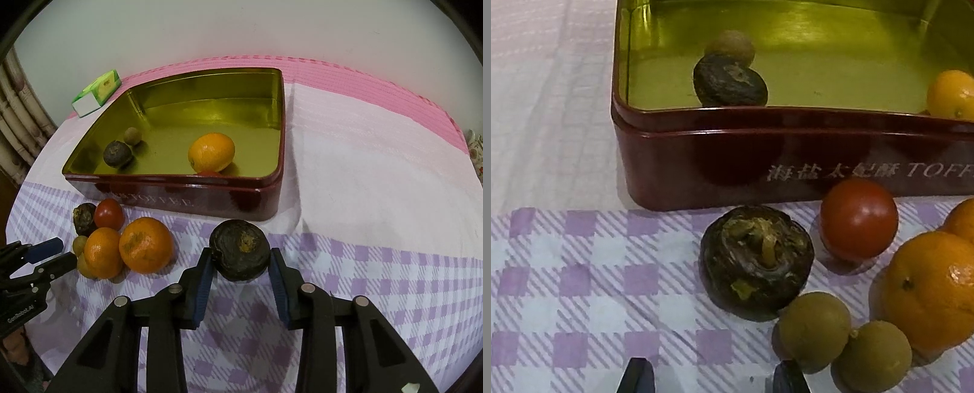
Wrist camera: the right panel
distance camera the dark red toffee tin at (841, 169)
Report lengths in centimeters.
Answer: About 15.6 centimeters
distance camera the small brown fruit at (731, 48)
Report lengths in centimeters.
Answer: About 19.7 centimeters
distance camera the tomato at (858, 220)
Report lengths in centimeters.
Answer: About 13.9 centimeters
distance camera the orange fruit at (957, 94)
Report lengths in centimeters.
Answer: About 18.7 centimeters
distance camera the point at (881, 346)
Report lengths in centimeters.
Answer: About 11.4 centimeters
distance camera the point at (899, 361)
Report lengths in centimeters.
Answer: About 11.2 centimeters
